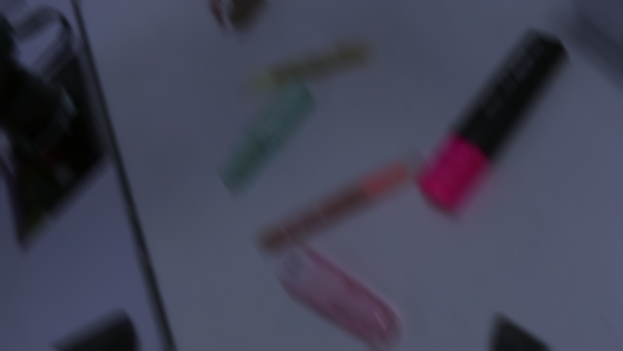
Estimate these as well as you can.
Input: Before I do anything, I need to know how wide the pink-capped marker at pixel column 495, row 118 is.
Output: For the pink-capped marker at pixel column 495, row 118, the width is 2.6 centimetres.
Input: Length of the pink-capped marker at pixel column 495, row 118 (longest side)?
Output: Taking its longest dimension, the pink-capped marker at pixel column 495, row 118 measures about 10.6 centimetres.
